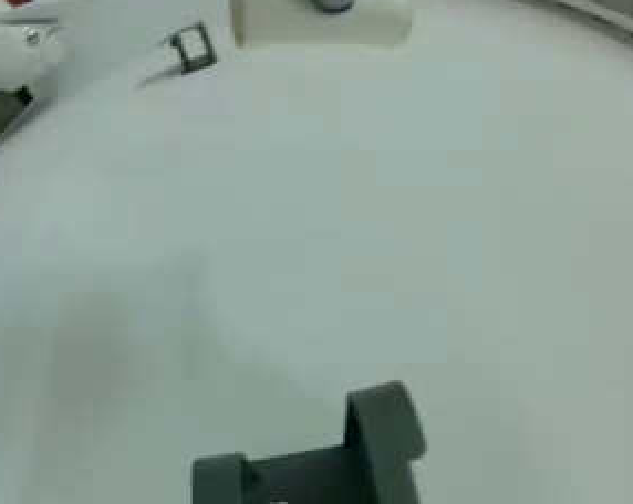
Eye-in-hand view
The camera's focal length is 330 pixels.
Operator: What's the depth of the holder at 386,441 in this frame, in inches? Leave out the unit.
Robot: 4.3
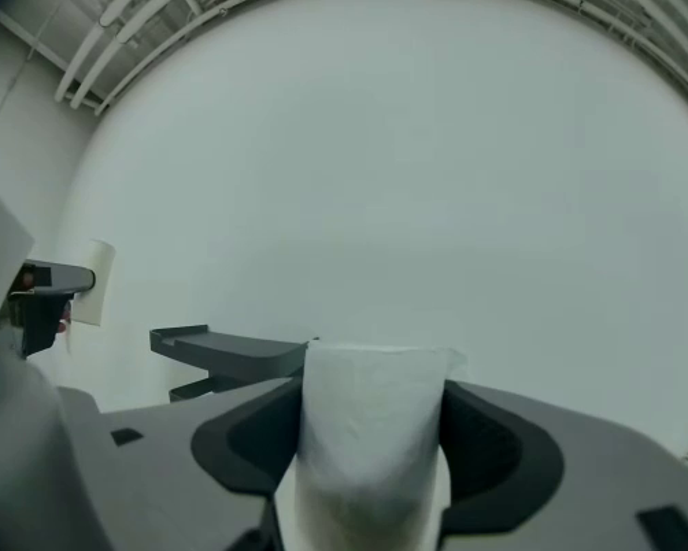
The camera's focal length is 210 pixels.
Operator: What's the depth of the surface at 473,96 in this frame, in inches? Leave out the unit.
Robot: 8.1
